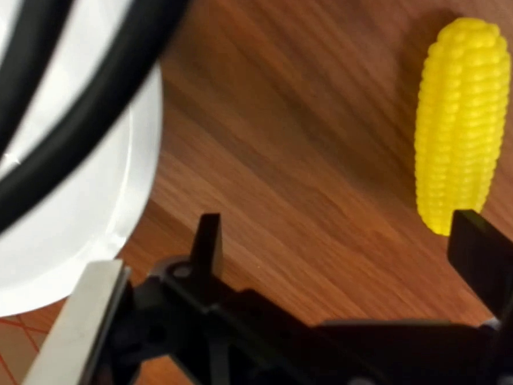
<question>Along whichever side is longest, how long is the yellow corn cob? (Unit: inches)</question>
<answer>3.3 inches end to end.</answer>
